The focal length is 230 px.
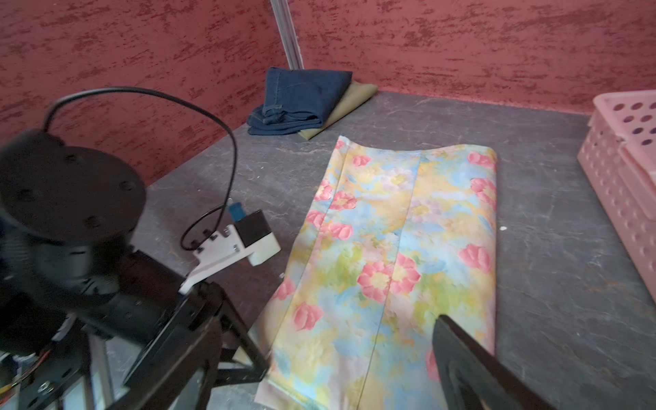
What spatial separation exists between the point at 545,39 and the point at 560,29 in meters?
0.02

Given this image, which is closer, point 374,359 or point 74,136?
point 374,359

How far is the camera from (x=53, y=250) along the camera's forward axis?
12.3 cm

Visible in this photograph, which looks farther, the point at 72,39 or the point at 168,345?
the point at 72,39

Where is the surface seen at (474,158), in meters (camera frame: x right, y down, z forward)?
(0.227, -0.060, 0.345)

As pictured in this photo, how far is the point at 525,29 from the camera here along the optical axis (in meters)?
0.39

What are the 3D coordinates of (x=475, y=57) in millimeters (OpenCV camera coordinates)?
(302, -265, 457)

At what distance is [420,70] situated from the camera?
0.55m

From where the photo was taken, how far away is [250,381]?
21.0cm

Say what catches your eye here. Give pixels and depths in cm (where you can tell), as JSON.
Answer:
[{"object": "pink basket", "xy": [624, 177]}, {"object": "olive-green skirt", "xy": [355, 96], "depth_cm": 57.7}, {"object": "folded denim skirt", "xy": [302, 96], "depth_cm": 54.1}]

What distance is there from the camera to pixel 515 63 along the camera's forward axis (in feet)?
1.38

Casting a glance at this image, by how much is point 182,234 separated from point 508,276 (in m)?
0.48

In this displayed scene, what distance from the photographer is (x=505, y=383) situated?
62mm

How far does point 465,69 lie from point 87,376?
765 millimetres

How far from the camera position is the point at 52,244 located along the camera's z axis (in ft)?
0.39

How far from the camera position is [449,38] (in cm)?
46.8

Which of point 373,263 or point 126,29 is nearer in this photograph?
point 373,263

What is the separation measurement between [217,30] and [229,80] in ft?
0.37
